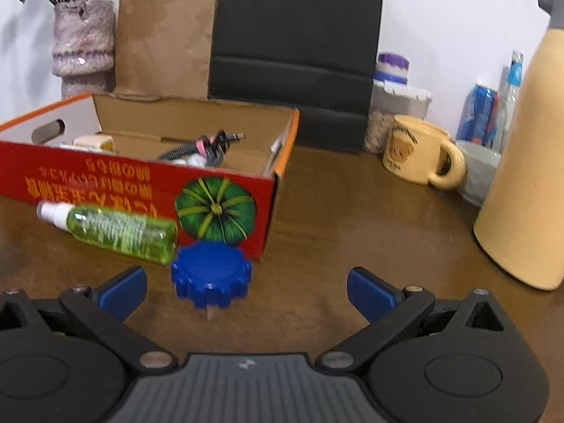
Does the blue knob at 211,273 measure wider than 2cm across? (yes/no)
Yes
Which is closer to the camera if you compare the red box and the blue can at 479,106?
The red box
